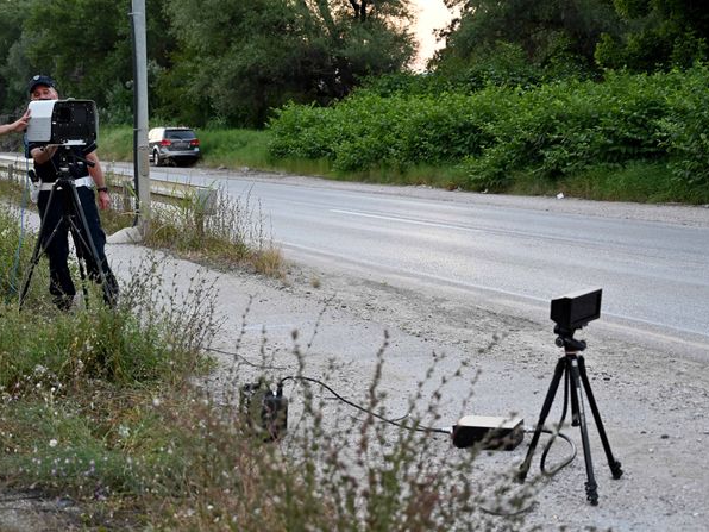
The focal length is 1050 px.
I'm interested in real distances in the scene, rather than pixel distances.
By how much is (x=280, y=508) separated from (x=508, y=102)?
24.9m

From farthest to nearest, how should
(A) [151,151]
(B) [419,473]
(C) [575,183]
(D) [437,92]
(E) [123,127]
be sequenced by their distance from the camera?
1. (E) [123,127]
2. (A) [151,151]
3. (D) [437,92]
4. (C) [575,183]
5. (B) [419,473]

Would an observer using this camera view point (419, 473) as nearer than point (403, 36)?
Yes

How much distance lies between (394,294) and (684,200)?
1108 centimetres

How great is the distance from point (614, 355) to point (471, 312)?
1948mm

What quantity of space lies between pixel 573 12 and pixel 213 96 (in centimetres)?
1855

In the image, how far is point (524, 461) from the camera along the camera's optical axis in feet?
15.0

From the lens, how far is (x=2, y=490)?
462cm

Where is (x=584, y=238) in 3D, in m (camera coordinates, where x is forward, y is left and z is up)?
(14.78, -3.24, 0.38)

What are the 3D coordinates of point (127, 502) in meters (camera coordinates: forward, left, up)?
(4.40, 0.96, -1.00)

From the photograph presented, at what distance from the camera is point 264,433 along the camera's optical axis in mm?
3294

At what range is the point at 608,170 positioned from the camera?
72.4 ft

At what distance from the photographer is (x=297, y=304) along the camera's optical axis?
9557 millimetres

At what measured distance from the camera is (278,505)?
2994mm

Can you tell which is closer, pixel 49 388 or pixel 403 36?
pixel 49 388

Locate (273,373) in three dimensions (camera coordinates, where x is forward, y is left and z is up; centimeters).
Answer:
(670, 52, -69)

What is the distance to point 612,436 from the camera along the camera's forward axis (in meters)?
5.61

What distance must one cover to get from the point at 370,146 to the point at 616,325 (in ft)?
77.6

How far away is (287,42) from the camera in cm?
4756

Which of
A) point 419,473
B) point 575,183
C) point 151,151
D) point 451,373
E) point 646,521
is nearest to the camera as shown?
point 419,473

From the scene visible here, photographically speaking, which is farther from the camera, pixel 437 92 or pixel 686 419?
pixel 437 92

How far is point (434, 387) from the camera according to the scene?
6.51m

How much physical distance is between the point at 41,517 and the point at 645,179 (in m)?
18.2
